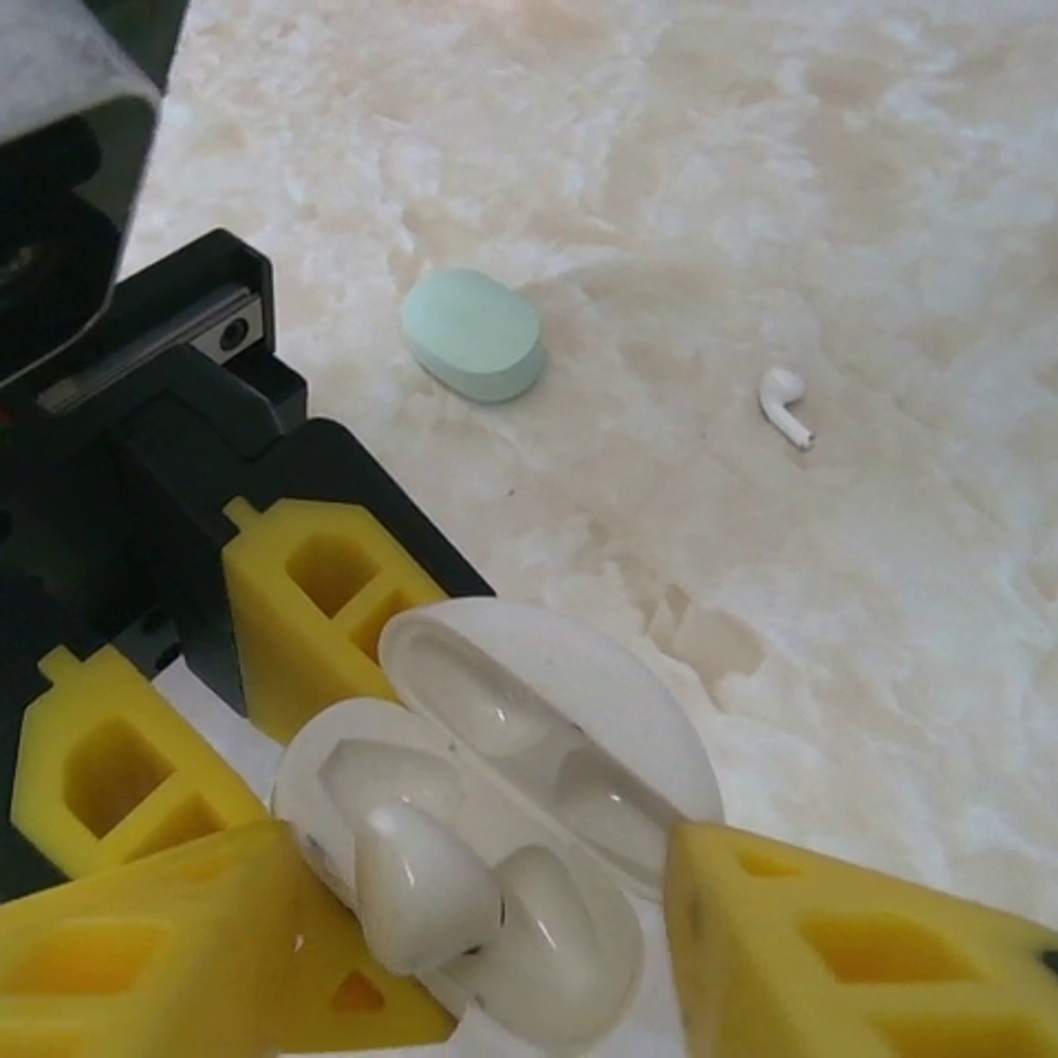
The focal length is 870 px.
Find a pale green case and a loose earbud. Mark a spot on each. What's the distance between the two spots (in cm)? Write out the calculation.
Pale green case: at (472, 336), depth: about 32.6 cm
Loose earbud: at (779, 389), depth: about 31.9 cm
Difference across the image: about 11.5 cm
Depth difference = 32.6 - 31.9 = 0.7 cm
Total distance = sqrt(difference across the image^2 + depth difference^2) = sqrt(11.5^2 + 0.7^2) = 11.5 cm
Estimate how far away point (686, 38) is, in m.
0.42
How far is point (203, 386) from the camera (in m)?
0.12
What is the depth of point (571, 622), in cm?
10.0
